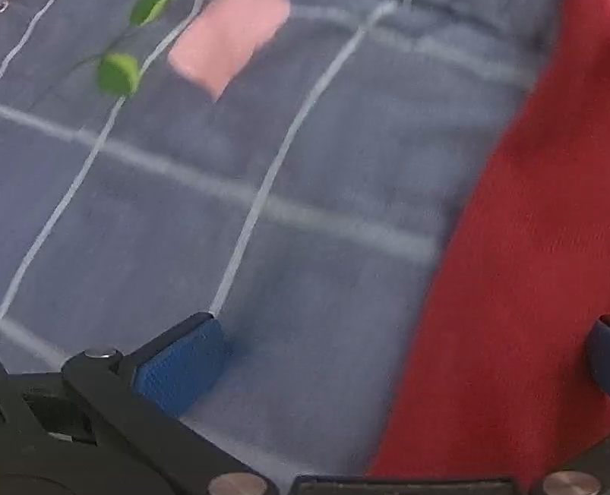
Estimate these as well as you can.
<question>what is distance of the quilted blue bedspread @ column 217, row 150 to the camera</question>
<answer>Approximately 6.9 inches.</answer>
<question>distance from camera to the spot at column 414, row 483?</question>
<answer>Its depth is about 2.5 inches.</answer>
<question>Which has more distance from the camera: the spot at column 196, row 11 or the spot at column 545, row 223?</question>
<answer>Looks like the spot at column 196, row 11.</answer>
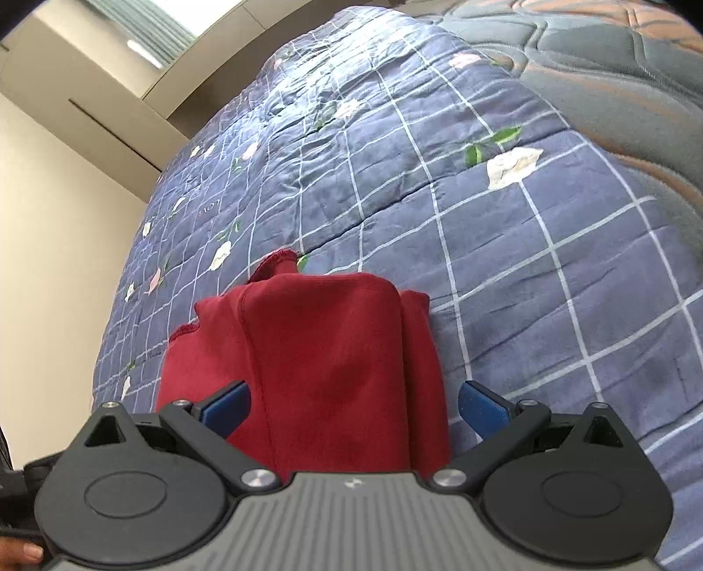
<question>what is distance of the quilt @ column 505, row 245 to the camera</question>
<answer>Approximately 7.3 inches.</answer>
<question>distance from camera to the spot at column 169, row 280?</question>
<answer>Its depth is about 18.9 inches.</answer>
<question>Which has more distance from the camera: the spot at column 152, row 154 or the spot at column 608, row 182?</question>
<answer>Looks like the spot at column 152, row 154.</answer>
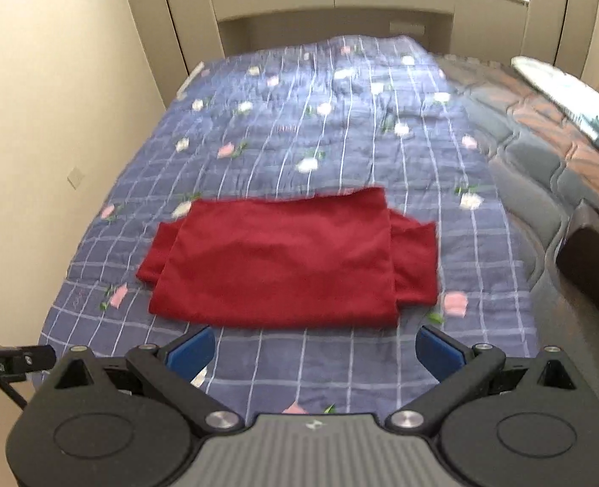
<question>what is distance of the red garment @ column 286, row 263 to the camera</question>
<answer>Approximately 20.1 inches.</answer>
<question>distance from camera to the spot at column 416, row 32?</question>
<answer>Its depth is about 71.2 inches.</answer>
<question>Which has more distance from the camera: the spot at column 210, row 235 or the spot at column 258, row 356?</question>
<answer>Looks like the spot at column 210, row 235.</answer>
